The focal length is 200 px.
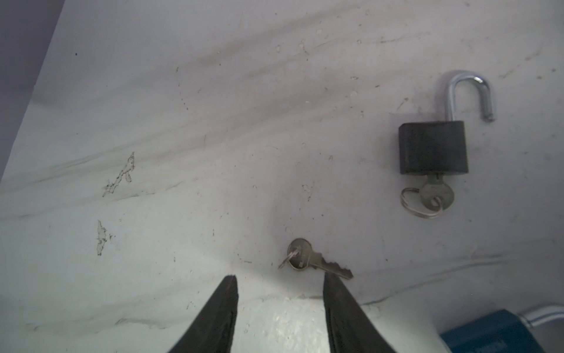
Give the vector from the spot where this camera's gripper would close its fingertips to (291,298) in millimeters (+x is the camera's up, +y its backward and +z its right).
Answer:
(-28, -36, 10)

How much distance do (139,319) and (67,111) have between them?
21.7cm

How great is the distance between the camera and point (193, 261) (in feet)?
0.499

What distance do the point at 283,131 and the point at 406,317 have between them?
132mm

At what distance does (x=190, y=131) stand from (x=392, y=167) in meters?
0.157

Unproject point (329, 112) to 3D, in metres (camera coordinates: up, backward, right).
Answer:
(0.039, -0.142, 0.036)

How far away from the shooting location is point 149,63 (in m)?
0.194

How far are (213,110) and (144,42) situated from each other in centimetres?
11.3

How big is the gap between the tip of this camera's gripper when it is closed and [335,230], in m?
0.054

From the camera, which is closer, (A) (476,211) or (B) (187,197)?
(A) (476,211)

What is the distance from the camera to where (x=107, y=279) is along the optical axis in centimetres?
17.0

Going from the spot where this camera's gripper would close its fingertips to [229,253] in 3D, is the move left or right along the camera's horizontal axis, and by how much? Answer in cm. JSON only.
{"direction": "left", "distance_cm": 3.5}

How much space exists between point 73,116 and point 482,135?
355 mm

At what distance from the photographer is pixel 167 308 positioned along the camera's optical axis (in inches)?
5.99

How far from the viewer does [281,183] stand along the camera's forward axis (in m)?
0.143

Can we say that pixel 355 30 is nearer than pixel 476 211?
No

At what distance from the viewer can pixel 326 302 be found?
0.094m

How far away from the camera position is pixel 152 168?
0.572 feet

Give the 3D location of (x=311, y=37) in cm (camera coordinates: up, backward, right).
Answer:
(9.7, -15.4, 2.6)

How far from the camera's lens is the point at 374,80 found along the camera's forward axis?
0.137 m

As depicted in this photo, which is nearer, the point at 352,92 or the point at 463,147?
the point at 463,147

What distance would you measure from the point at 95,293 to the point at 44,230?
91 mm

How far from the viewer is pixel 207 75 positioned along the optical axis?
0.174 metres

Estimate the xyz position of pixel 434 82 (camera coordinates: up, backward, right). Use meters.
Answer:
(0.053, -0.127, 0.101)

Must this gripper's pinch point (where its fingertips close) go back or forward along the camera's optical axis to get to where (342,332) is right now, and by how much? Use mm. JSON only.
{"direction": "back", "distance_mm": 24}
